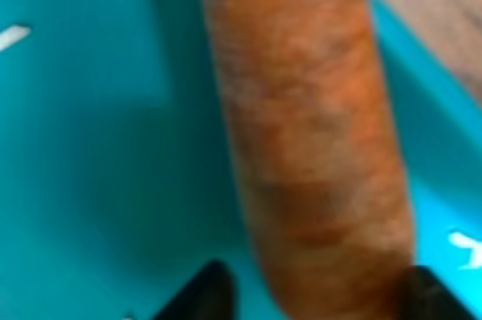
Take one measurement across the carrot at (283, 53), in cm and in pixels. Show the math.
True size ≈ 2.4 cm
Edges: (216, 67), (374, 35)
Size in pixels = √((374 − 216)² + (67 − 35)²) = 161 px
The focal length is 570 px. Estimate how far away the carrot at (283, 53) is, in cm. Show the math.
Distance from the camera = focal length × true size / size in pixels = 570 × 2.4 / 161 = 8.5 cm
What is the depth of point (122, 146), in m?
0.099
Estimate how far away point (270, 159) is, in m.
0.084
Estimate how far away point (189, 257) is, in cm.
10.7
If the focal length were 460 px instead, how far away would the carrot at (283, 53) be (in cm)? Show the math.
Distance from the camera = focal length × true size / size in pixels = 460 × 2.4 / 161 = 6.9 cm
